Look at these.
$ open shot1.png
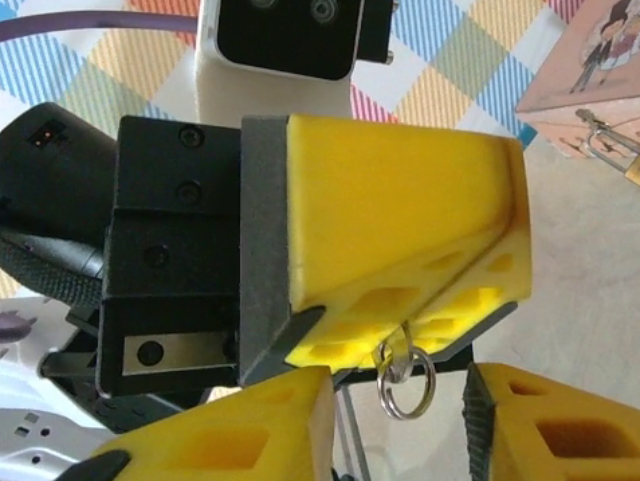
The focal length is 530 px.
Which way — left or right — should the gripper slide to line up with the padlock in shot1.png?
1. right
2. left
1. right
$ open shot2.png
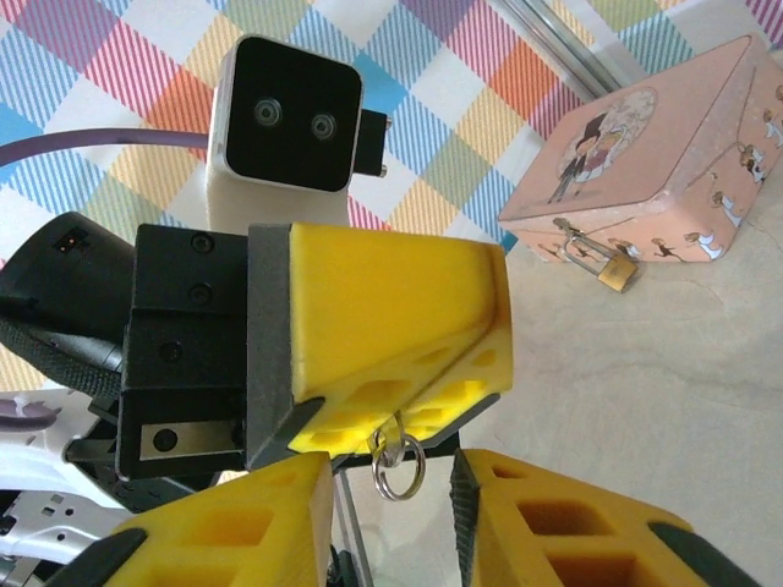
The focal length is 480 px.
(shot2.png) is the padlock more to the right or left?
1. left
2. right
2. right
